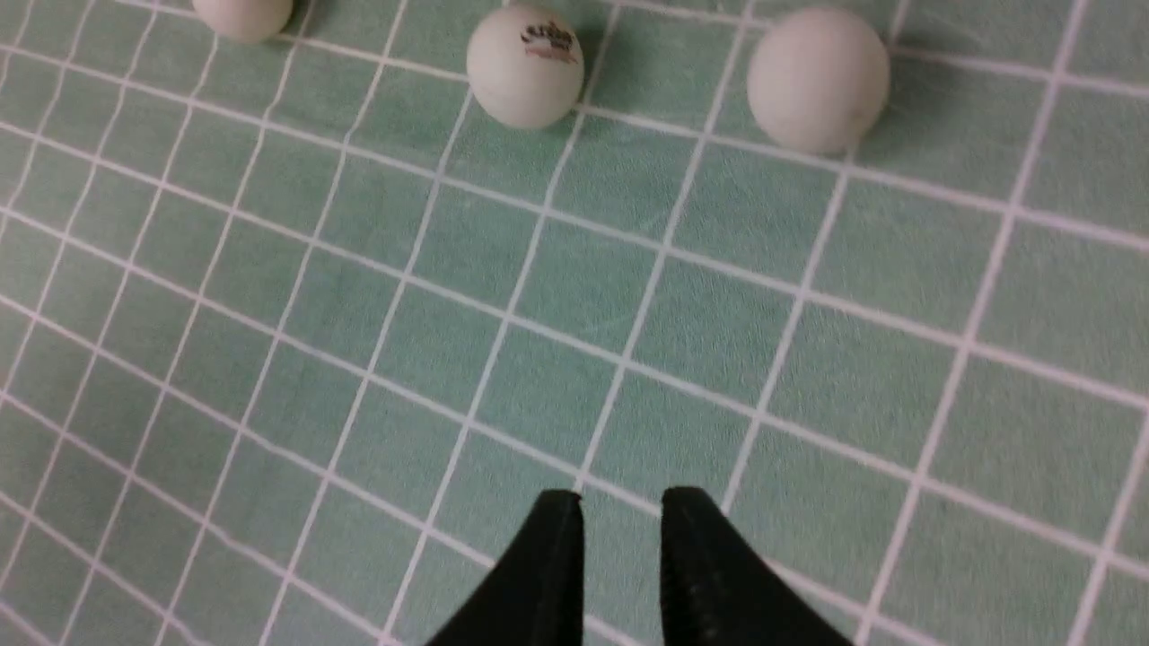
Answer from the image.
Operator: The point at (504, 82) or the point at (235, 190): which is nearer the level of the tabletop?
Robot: The point at (235, 190) is lower.
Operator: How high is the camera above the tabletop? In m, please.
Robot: It's 0.259 m up.
